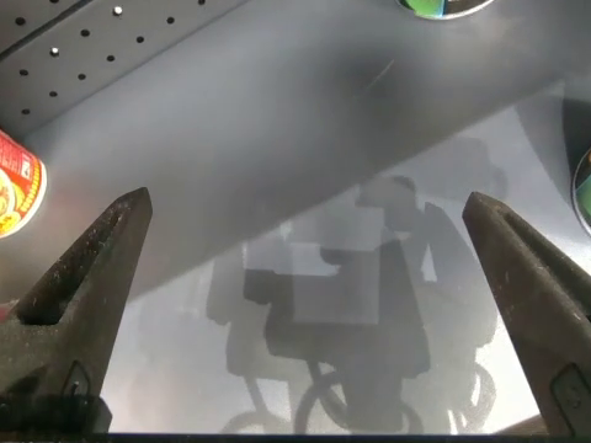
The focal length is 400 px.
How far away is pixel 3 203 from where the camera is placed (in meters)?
0.237

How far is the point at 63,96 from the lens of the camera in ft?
0.906

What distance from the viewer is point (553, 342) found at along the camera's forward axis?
0.087 metres

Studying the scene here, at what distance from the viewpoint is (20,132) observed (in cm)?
28.3

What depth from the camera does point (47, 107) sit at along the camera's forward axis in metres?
0.277

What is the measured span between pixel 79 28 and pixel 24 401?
0.826 feet

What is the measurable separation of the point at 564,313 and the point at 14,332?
10.9 cm

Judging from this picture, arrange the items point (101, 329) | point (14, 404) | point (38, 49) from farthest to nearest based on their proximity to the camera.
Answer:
point (38, 49) > point (101, 329) > point (14, 404)

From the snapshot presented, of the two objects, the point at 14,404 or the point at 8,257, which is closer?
the point at 14,404

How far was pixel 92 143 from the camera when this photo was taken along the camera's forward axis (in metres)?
0.262

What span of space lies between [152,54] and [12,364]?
0.258m

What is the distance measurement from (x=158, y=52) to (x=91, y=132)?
0.237ft

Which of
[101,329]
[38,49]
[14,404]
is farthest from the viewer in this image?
[38,49]

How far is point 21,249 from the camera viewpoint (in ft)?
0.811

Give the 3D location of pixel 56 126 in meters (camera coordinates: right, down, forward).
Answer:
(-0.174, -0.069, 0.281)

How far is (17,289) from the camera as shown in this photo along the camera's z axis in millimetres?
234

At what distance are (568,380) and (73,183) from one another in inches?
10.64

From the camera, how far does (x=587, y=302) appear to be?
0.086 m

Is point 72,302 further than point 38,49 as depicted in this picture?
No

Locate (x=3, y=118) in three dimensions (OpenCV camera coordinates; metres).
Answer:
(-0.205, -0.072, 0.269)

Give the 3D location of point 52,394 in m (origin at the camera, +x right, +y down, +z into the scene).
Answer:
(-0.043, 0.031, 0.068)

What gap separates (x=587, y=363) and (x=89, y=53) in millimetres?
298
